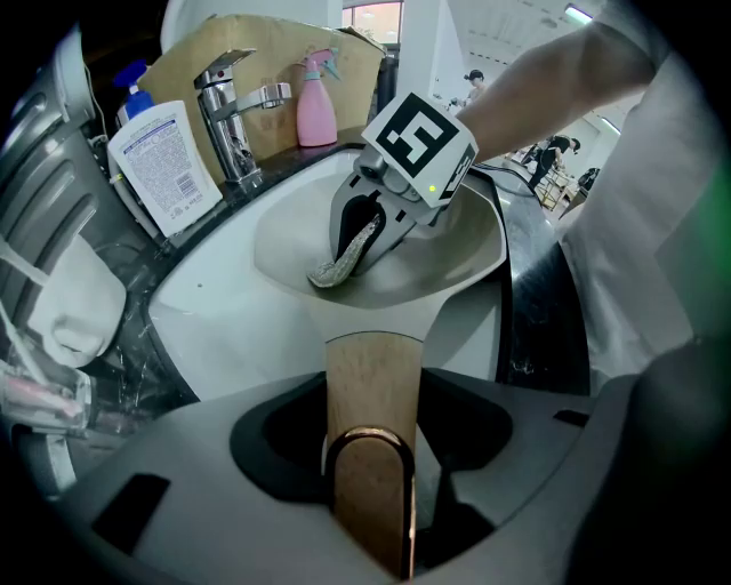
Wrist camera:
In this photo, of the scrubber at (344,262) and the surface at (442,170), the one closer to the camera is the surface at (442,170).
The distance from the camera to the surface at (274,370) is 14 centimeters.
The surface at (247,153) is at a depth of 19 centimeters.
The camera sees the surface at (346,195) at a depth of 19 centimeters.
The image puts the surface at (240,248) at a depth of 20 centimeters.
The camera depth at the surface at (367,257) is 20 centimeters.
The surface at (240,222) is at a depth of 19 centimeters.
